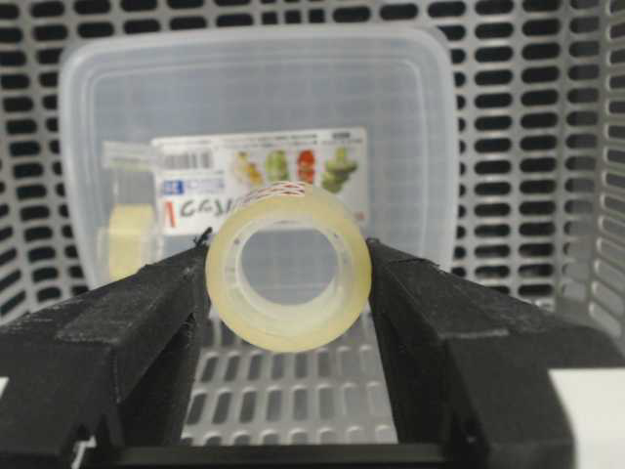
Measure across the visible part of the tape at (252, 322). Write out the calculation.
Physical size ≈ 4.1 cm
Opposite edges: (209, 295), (363, 241)
Size in the image = √((363 - 209)² + (295 - 241)²) = 163 px
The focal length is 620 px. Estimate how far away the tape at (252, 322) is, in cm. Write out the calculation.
Distance from the camera = focal length × physical size / size in the image = 620 × 4.1 / 163 = 15.6 cm
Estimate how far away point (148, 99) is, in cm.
32.2
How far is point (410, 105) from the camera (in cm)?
32.1
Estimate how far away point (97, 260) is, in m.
0.334
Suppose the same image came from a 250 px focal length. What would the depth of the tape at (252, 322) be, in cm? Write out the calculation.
Distance from the camera = focal length × physical size / size in the image = 250 × 4.1 / 163 = 6.3 cm
